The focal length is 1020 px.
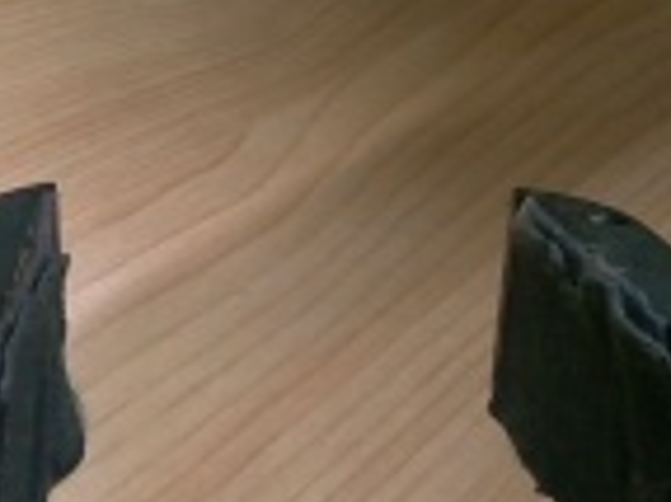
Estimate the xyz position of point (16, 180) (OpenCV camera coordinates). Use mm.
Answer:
(-65, -14, 200)

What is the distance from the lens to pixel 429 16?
27.9cm

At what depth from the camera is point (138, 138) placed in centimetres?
21.8

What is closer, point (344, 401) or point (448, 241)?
point (344, 401)

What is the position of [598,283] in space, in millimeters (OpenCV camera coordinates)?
(22, 3, 91)

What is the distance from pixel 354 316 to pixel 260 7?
8.8 cm

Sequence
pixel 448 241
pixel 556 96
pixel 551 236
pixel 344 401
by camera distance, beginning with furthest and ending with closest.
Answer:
pixel 556 96 > pixel 448 241 > pixel 344 401 > pixel 551 236

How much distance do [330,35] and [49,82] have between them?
0.076 meters

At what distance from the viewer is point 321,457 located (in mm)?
195

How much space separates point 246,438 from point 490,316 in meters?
0.067

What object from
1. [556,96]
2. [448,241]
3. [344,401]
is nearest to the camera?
[344,401]

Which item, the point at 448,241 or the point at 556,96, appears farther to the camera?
the point at 556,96

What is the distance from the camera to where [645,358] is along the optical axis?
84 mm

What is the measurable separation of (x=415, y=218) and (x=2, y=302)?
164 mm

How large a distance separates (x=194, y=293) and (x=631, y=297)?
12.7 centimetres

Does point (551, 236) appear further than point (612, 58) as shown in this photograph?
No

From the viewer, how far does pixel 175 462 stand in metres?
0.182

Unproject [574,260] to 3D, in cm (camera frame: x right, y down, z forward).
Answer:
(2.1, 0.1, 9.6)

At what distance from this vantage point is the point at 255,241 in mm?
216

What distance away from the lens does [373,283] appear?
0.222 m

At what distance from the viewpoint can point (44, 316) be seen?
9.2 centimetres

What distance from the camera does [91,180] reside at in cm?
20.8

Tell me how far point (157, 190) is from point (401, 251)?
0.056 metres
